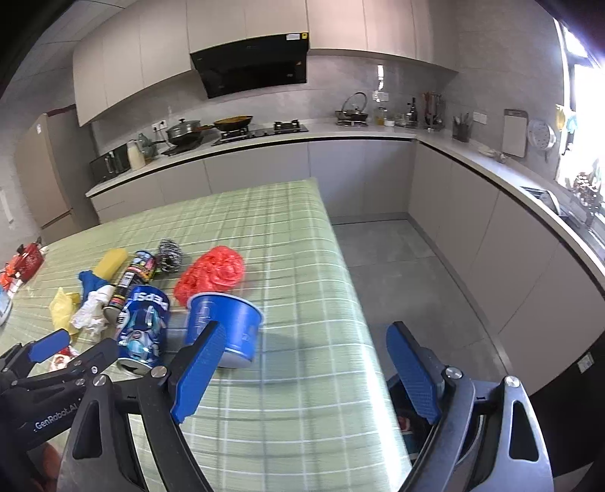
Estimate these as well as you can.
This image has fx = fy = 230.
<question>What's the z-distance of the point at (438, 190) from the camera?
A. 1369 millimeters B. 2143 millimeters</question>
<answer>A</answer>
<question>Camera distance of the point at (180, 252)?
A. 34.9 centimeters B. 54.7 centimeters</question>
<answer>A</answer>
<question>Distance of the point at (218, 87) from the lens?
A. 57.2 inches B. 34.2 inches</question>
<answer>A</answer>
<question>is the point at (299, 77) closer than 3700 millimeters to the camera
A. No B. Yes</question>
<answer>B</answer>
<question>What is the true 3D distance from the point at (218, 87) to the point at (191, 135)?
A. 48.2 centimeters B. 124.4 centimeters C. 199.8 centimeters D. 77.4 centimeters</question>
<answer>A</answer>
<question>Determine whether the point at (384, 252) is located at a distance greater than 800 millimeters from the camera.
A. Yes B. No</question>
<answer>A</answer>
